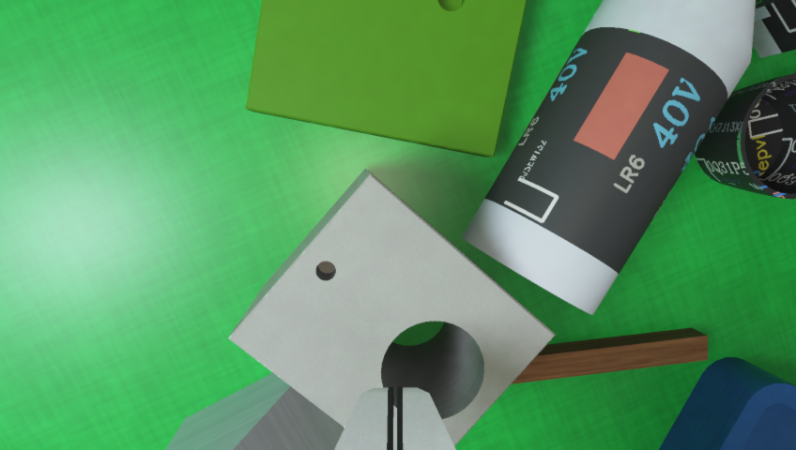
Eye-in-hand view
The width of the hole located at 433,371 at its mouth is 28mm.
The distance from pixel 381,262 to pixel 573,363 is 101mm.
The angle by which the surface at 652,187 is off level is 24 degrees.
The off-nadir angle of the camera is 9 degrees.
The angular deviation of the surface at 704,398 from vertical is 0 degrees.
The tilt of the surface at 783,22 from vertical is 0 degrees.
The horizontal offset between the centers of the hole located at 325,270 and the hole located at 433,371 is 40mm.
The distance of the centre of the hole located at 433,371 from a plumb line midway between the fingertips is 13mm.
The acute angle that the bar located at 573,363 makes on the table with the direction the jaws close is 4 degrees.
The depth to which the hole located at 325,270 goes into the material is 9mm.
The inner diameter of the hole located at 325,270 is 5mm.
